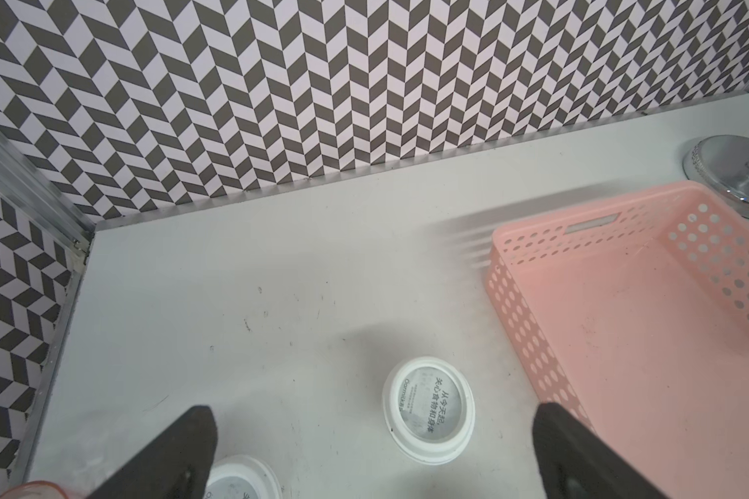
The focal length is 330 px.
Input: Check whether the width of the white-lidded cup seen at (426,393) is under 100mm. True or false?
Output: True
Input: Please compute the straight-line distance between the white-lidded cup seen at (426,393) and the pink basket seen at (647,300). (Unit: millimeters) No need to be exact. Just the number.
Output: 302
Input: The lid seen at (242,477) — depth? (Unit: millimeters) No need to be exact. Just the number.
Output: 227
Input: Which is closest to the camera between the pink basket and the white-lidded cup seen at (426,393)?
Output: white-lidded cup
